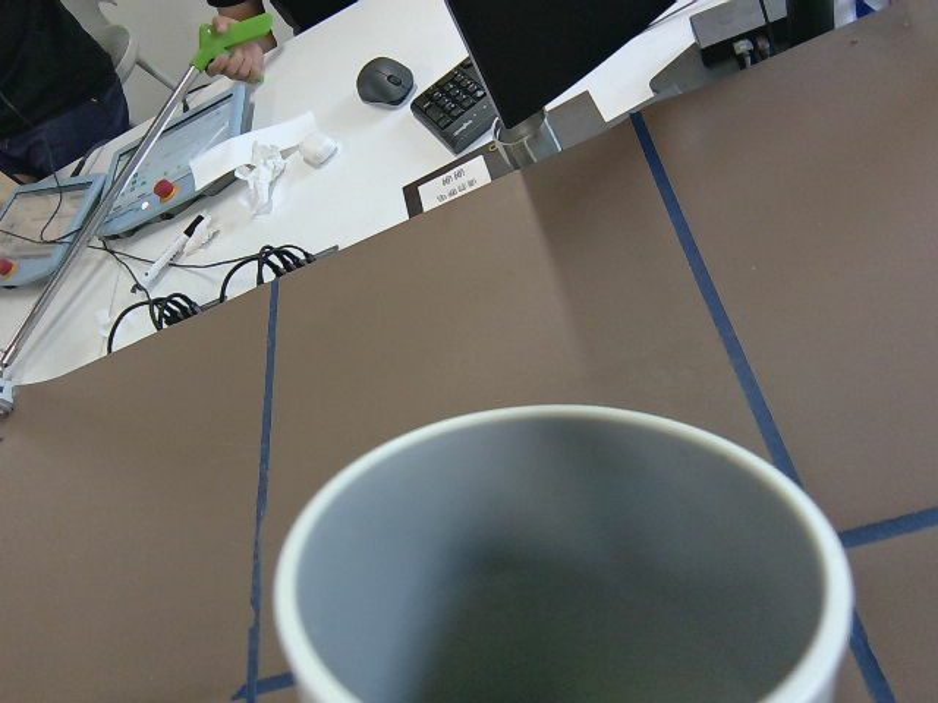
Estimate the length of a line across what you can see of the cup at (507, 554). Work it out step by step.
Physical size ≈ 9.5 cm
Opposite edges: (282, 554), (843, 554)
Apparent size = 843 − 282 = 561 px
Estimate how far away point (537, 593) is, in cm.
15.6
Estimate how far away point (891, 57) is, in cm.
53.2
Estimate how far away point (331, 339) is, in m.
0.65
